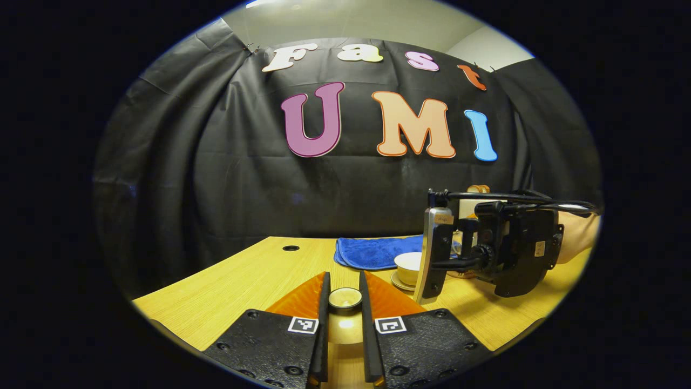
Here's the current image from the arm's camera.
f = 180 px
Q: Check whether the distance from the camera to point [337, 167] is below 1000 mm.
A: Yes.
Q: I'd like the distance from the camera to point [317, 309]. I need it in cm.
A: 8.2
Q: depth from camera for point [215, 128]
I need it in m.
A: 0.482
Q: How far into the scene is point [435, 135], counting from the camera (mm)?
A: 553
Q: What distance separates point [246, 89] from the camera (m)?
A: 0.539
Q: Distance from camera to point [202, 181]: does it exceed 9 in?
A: Yes.
